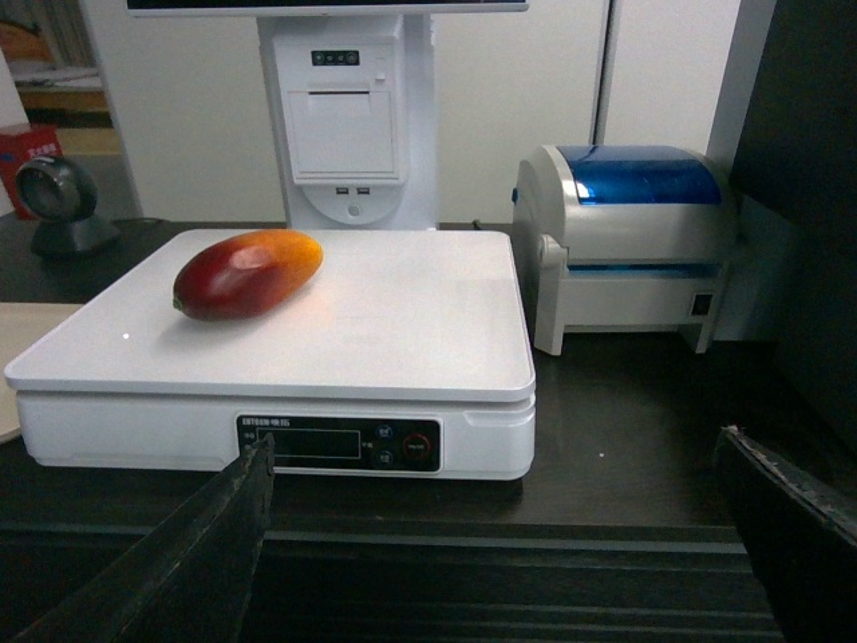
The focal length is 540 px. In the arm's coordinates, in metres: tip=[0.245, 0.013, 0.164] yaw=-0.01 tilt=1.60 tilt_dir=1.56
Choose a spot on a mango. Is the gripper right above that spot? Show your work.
Mango: pixel (248, 272)
Going straight down, the gripper lands: below the picture
Offset right in the picture ≈ -0.147 m
Offset up in the picture ≈ 0.273 m
Picture right, in the arm's axes = (cos(yaw), sin(yaw)) = (cos(-0.01), sin(-0.01)) = (1.000, -0.010)
Picture up, in the arm's axes = (-sin(yaw), cos(yaw)) = (0.010, 1.000)
Move = offset right × picture right + offset up × picture up = -0.147 × (1.000, -0.010) + 0.273 × (0.010, 1.000) = (-0.144, 0.274) m
Target = tip + move = (0.245, 0.013) + (-0.144, 0.274) = (0.101, 0.287) m
Length of the move = √((-0.144)² + 0.274²) = 0.310 m
Lined up (within 0.02 m)? 0.310 ≥ 0.02, so no
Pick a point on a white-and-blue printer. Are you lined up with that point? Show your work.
White-and-blue printer: pixel (630, 243)
Going straight down, the gripper lands: below the picture
Offset right in the picture ≈ 0.150 m
Offset up in the picture ≈ 0.373 m
Picture right, in the arm's axes = (cos(yaw), sin(yaw)) = (cos(-0.01), sin(-0.01)) = (1.000, -0.010)
Picture up, in the arm's axes = (-sin(yaw), cos(yaw)) = (0.010, 1.000)
Move = offset right × picture right + offset up × picture up = 0.150 × (1.000, -0.010) + 0.373 × (0.010, 1.000) = (0.154, 0.371) m
Target = tip + move = (0.245, 0.013) + (0.154, 0.371) = (0.399, 0.384) m
Length of the move = √(0.154² + 0.371²) = 0.402 m
Lined up (within 0.02 m)? 0.402 ≥ 0.02, so no
